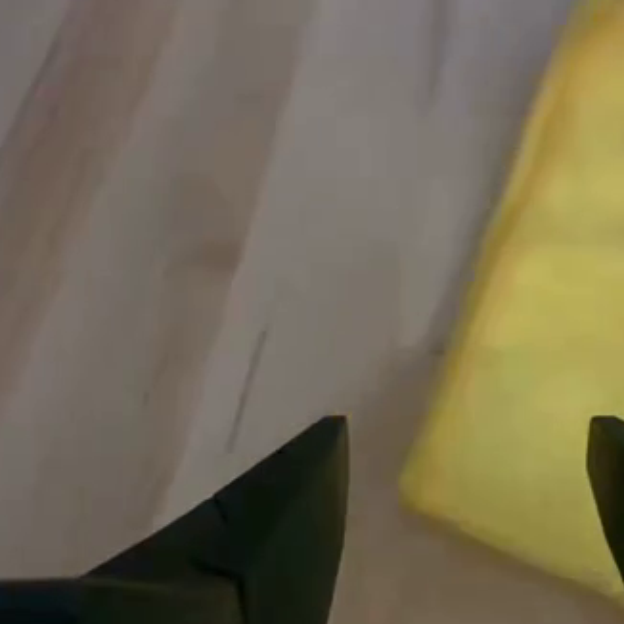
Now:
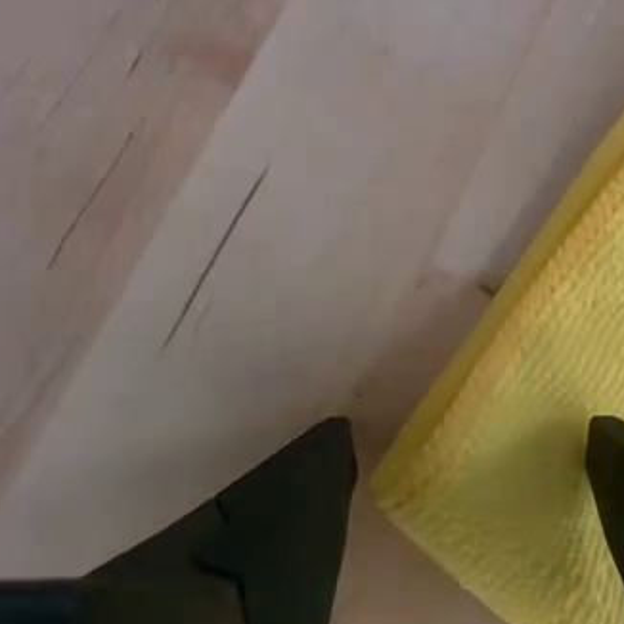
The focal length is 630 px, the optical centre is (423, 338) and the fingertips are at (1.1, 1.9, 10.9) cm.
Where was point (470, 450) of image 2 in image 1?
[462, 452]
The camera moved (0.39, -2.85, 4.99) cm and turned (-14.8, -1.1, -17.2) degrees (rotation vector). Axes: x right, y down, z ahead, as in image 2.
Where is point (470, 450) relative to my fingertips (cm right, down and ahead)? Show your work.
Same point in image 1: (462, 452)
Lens distortion: small
Without the rotation = (462, 452) rotated by (14.8, 1.1, 17.2) degrees = (463, 299)
Shift in y = 299 - 450 = -151 px
Pixels from centre = 299 - 338 = -39 px
Depth = (focal length · move down - pixels from centre · move ahead) / shift = (630 · (-2.85) - (-39) · 4.99) / (-151) = (-1795.5 - (-194.61)) / (-151) = -1600.89 / (-151) = 10.6 cm
Right of the camera = (x - centre x) · depth / focal length = (470 - 423) · 10.6 / 630 = 0.8 cm
Down from the camera = (y - centre y) · depth / focal length = (450 - 338) · 10.6 / 630 = 1.9 cm
From the fingertips = (right, down, depth) - fingertips = (0.8, 1.9, 10.6) - (1.1, 1.9, 10.9) = (-0.3, 0.0, -0.3) cm
Is that point where the fingertips would close? yes
